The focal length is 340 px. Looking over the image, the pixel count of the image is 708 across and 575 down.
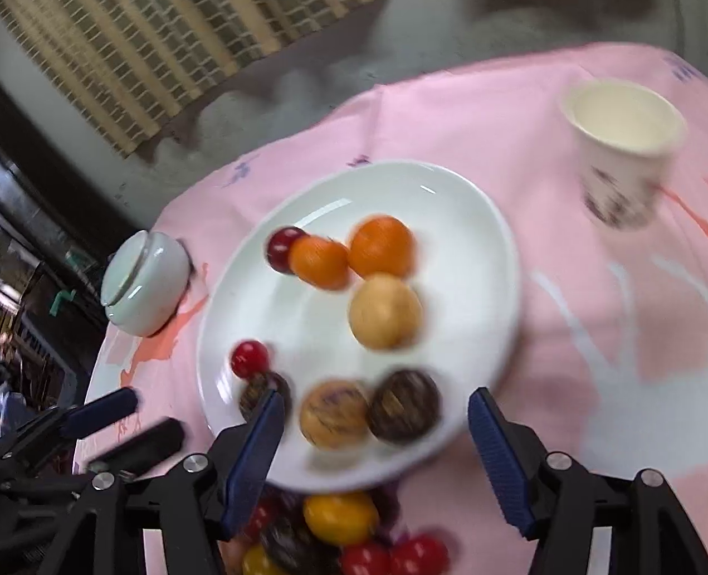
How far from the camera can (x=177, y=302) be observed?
383 mm

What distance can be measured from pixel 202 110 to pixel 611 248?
1.06 metres

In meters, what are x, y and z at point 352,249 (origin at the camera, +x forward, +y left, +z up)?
(0.233, 0.001, 0.026)

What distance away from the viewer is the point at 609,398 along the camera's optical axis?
135 mm

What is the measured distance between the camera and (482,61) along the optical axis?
0.67 meters

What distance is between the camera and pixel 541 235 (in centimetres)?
20.3

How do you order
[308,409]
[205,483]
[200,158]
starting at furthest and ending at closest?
[200,158]
[308,409]
[205,483]

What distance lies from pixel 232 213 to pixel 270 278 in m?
0.14

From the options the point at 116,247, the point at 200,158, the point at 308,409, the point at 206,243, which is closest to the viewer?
the point at 308,409

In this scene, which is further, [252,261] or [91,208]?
[91,208]

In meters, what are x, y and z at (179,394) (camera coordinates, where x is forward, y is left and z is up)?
(0.298, 0.177, -0.104)

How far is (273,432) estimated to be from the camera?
0.10m

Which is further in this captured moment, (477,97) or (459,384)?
(477,97)

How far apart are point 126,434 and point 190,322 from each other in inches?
6.55

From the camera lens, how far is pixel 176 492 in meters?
0.06

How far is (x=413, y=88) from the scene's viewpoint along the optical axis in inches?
14.35

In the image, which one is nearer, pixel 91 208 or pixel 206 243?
pixel 206 243

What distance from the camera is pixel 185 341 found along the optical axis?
335mm

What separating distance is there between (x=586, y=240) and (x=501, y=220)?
0.06 m

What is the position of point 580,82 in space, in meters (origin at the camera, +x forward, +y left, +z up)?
(0.239, -0.218, 0.210)

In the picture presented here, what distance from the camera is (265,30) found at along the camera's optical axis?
1.691 ft

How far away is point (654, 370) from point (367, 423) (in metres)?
0.16

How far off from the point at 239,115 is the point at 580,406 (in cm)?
103.9
